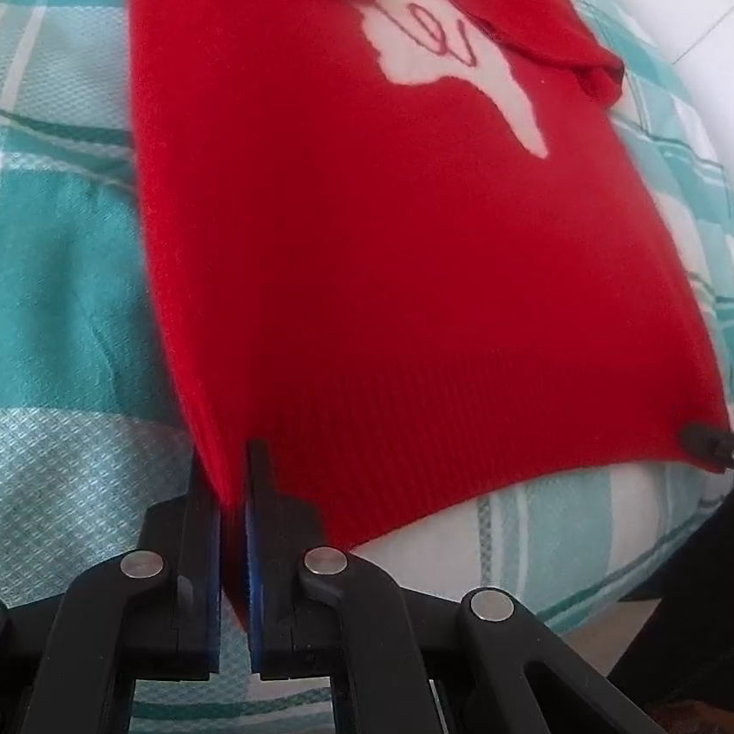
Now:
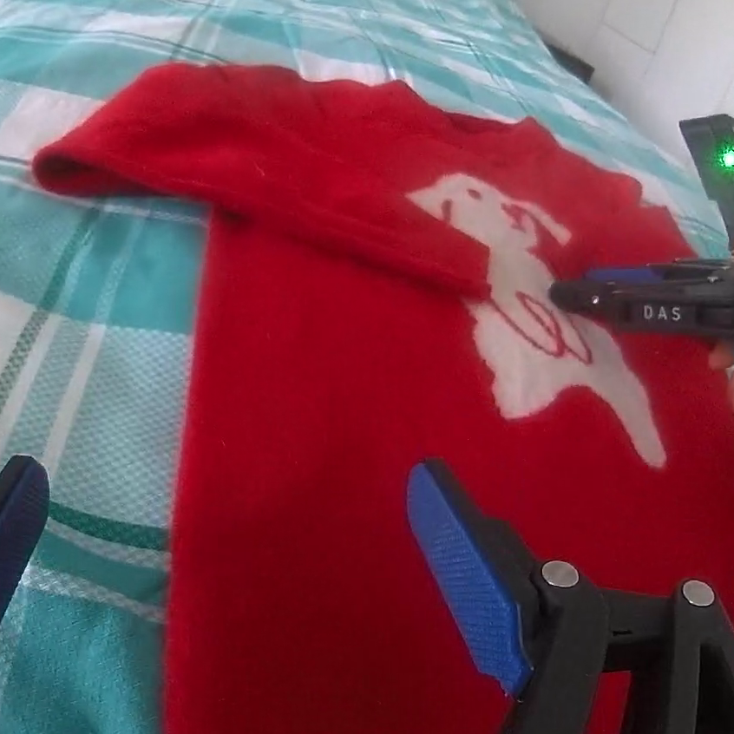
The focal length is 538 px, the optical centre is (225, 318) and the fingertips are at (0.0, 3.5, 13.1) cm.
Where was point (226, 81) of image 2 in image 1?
out of view
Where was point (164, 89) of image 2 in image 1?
out of view
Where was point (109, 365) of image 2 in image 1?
[51, 31]
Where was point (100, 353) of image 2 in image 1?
[43, 23]
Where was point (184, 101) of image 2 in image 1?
out of view
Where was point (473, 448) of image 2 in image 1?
[361, 94]
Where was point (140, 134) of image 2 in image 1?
out of view
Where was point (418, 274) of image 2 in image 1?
out of view
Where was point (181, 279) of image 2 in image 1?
out of view
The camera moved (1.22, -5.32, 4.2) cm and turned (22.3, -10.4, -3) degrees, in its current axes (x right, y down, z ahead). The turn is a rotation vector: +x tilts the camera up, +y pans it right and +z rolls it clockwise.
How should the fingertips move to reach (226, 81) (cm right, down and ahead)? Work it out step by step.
In image 1: out of view, so can't triangulate
Estimated depth ≈ 30.6 cm
Right of the camera ≈ 0.1 cm
Down from the camera ≈ -14.5 cm
From the fingertips = (right, down, depth) - fingertips = (0.1, -14.5, 30.6) - (0.0, 3.5, 13.1) = (0.1, -18.0, 17.5) cm
Between the fingers? no
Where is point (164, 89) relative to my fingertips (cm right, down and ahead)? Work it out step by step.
In image 1: out of view, so can't triangulate
Estimated depth ≈ 27.6 cm
Right of the camera ≈ -3.4 cm
Down from the camera ≈ -12.6 cm
From the fingertips = (right, down, depth) - fingertips = (-3.4, -12.6, 27.6) - (0.0, 3.5, 13.1) = (-3.4, -16.1, 14.5) cm
Between the fingers? no
